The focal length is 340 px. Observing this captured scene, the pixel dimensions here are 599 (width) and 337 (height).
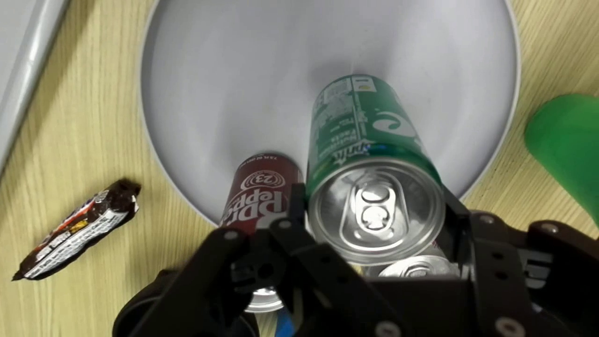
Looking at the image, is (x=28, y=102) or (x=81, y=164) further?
(x=81, y=164)

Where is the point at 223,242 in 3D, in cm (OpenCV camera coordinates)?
(-2.6, 2.5, 11.2)

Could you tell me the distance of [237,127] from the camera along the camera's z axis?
0.26 meters

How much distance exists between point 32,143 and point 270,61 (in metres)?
0.20

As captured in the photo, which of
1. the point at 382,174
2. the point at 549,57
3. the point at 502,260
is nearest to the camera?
the point at 502,260

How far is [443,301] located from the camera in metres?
0.09

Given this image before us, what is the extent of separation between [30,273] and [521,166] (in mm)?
423

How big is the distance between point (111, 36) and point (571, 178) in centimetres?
32.7

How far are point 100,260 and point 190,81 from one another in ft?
0.67

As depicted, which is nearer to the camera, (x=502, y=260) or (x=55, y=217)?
(x=502, y=260)

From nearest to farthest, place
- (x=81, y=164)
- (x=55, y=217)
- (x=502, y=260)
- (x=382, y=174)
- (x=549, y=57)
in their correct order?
(x=502, y=260) → (x=382, y=174) → (x=549, y=57) → (x=81, y=164) → (x=55, y=217)

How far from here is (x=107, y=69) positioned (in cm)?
24.2

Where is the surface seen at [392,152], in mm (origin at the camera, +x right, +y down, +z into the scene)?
(35, -5, 134)

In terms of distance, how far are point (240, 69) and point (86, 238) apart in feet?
0.61

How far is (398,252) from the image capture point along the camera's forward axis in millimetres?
147

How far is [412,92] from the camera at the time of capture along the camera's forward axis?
252mm

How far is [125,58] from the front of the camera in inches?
9.37

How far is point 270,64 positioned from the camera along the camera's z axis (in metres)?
0.24

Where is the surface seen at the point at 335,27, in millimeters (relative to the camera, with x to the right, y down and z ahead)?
(22, -92, 229)

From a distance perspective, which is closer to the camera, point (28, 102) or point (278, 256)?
point (278, 256)

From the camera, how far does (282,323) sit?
0.34m

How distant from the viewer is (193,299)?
0.285ft

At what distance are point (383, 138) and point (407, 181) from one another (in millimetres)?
21
